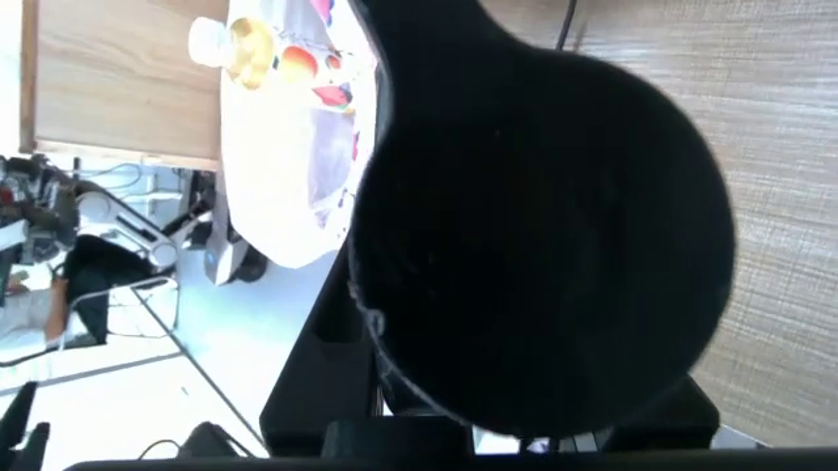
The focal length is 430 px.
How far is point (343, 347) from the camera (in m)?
0.08
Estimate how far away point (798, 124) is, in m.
0.25
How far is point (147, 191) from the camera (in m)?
2.55
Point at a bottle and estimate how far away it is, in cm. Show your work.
Position in the image: (263, 58)
Edges: (266, 87), (280, 34)
Apparent span = √((280 - 266)² + (87 - 34)²) = 55 px
Real span ≈ 5.2 cm
Depth = focal length × real span / apparent span = 430 × 5.2 / 55 = 40.7 cm
